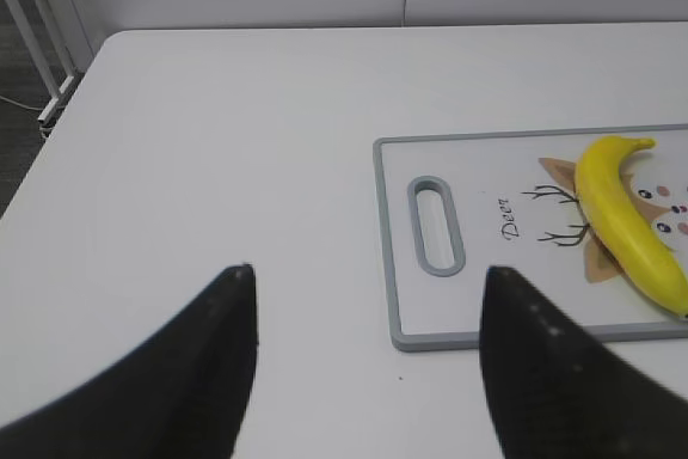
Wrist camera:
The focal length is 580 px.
Along the gripper's pointing direction, the banana lies ahead of the fingertips by 318 millimeters.
Relative to the end effector, the banana falls on the right.
The gap between the jaw tips and the cutting board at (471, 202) is about 428 millimeters.
